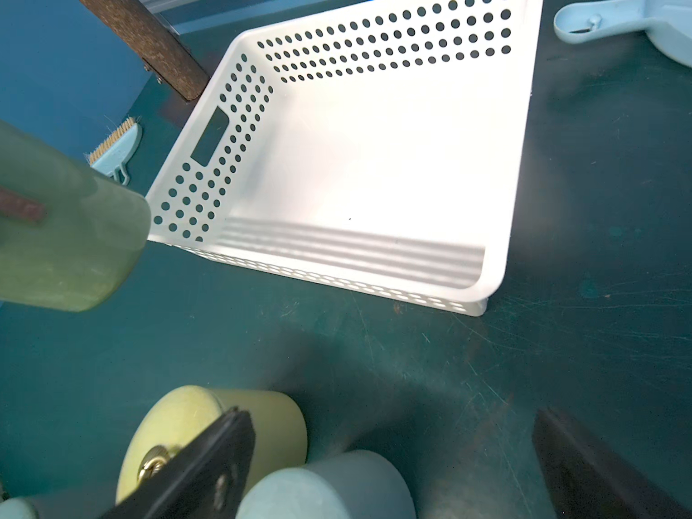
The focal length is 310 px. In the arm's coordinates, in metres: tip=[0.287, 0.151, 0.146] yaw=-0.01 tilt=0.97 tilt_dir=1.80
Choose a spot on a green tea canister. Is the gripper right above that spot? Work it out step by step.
Green tea canister: pixel (46, 236)
Going straight down, the gripper lands at: (462, 430)
Error right in the picture ~ -0.172 m
Error up in the picture ~ 0.079 m
Picture right, in the arm's axes = (cos(yaw), sin(yaw)) = (cos(-0.01), sin(-0.01)) = (1.000, -0.010)
Picture up, in the arm's axes = (-sin(yaw), cos(yaw)) = (0.010, 1.000)
Move = error right * picture right + error up * picture up = -0.172 * (1.000, -0.010) + 0.079 * (0.010, 1.000) = (-0.171, 0.081) m
New position = tip + move = (0.287, 0.151) + (-0.171, 0.081) = (0.116, 0.232) m
Length of the move = sqrt((-0.171)**2 + 0.081**2) = 0.189 m
Lined up (within 0.02 m)? 0.189 >= 0.02, so no
